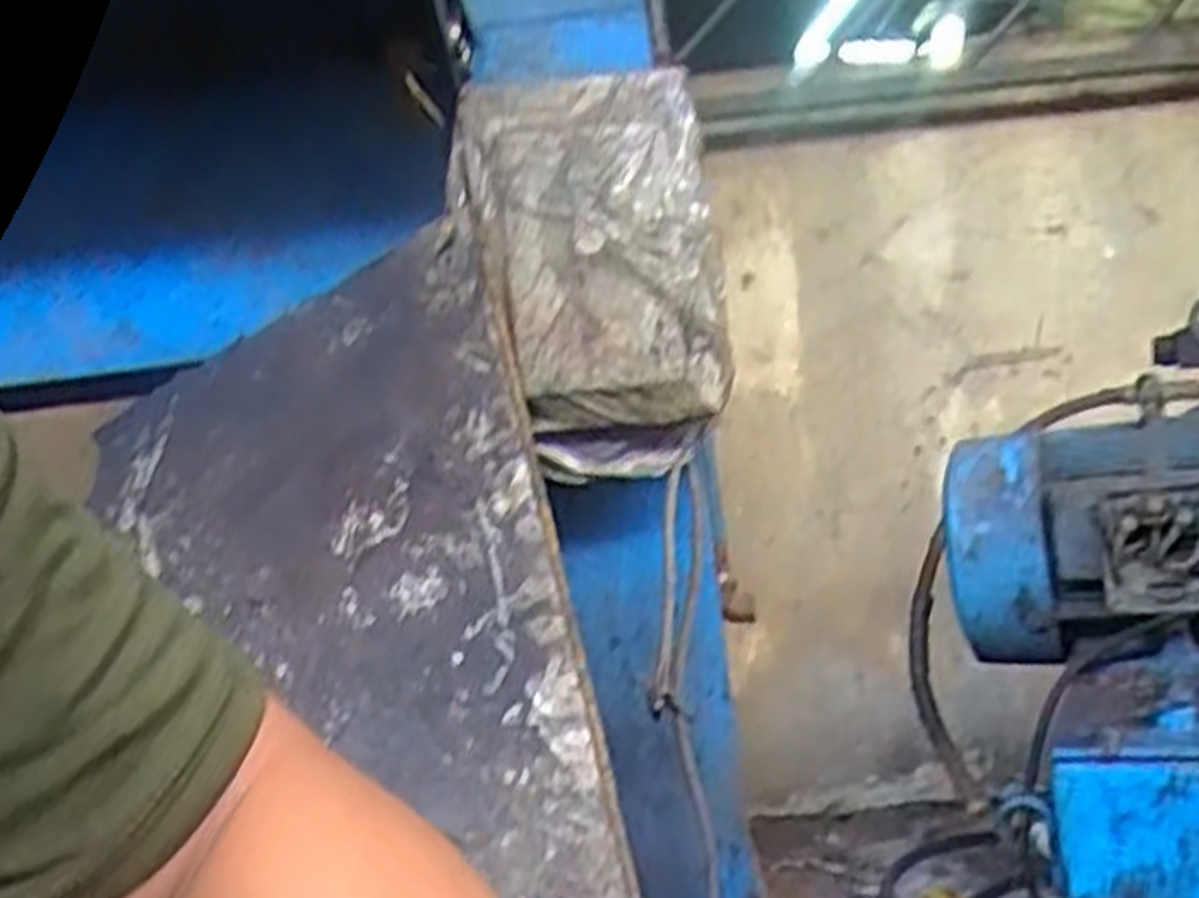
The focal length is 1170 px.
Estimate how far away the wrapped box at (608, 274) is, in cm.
90.7
